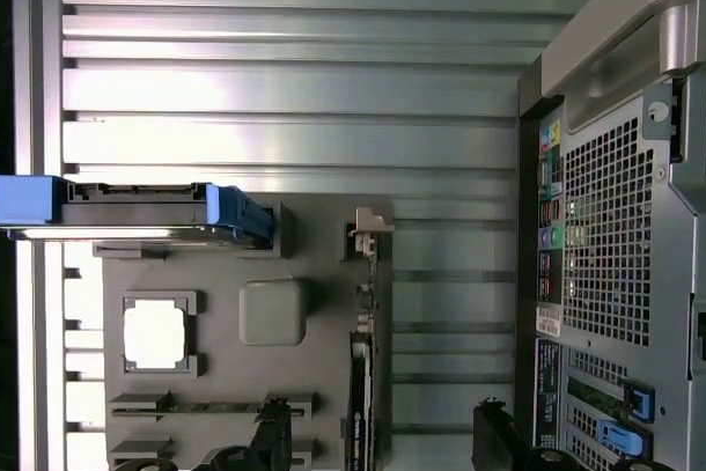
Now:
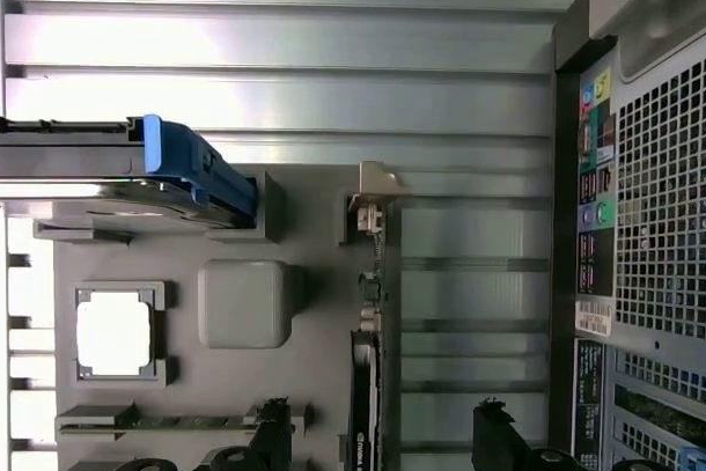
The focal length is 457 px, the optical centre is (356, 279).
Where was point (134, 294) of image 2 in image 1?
[171, 302]
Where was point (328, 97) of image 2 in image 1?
[327, 137]
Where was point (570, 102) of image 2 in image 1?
[532, 142]
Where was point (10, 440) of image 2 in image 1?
[65, 423]
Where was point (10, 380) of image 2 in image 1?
[65, 373]
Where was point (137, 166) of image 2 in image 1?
[199, 217]
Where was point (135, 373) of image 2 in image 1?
[172, 366]
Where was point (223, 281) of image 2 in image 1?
[257, 298]
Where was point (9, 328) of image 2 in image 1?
[65, 329]
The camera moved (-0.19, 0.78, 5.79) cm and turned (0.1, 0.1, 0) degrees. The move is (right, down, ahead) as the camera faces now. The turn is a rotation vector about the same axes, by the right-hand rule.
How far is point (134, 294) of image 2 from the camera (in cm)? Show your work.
Same point in image 1: (171, 302)
Lens distortion: small
Without the rotation = (171, 302) rotated by (-0.1, -0.1, 0) degrees = (170, 303)
Parallax in x = 170 - 134 = 36 px
Pixels from centre = 170 - 356 = -186 px
Depth = (focal length * move right - pixels from centre * move ahead) / parallax = (457 * (-0.19) - (-186) * 5.79) / 36 = (-86.83 - (-1076.94)) / 36 = 990.11 / 36 = 27.5 cm
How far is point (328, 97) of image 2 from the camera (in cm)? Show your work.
Same point in image 1: (327, 137)
Lens distortion: small
Without the rotation = (327, 137) rotated by (-0.1, -0.1, 0) degrees = (326, 138)
Parallax in y = 138 - 97 = 41 px
Pixels from centre = 138 - 279 = -141 px
Depth = (focal length * move down - pixels from centre * move ahead) / parallax = (457 * 0.78 - (-141) * 5.79) / 41 = (356.46 - (-816.39)) / 41 = 1172.85 / 41 = 28.6 cm
